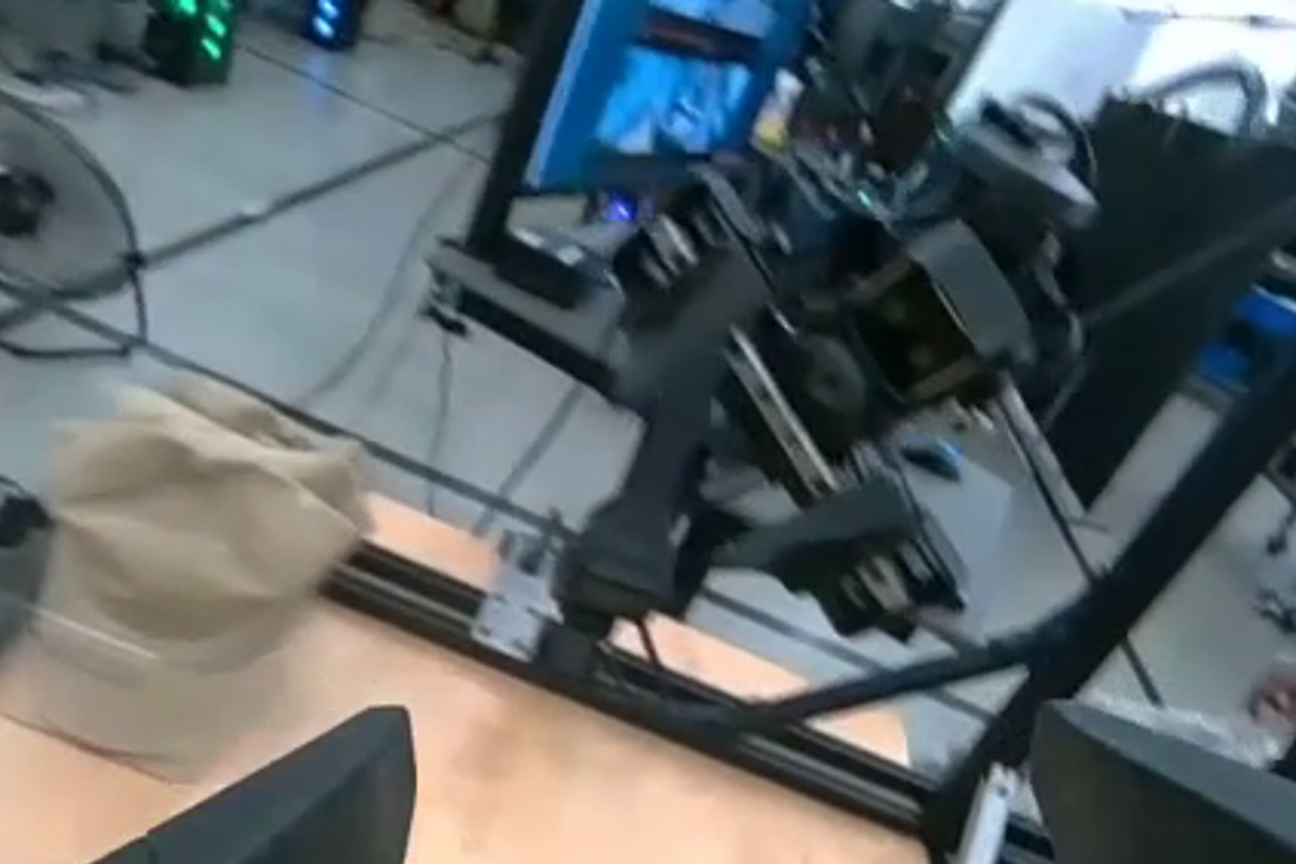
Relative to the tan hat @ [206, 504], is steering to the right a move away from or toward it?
away from
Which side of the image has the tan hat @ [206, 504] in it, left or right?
left
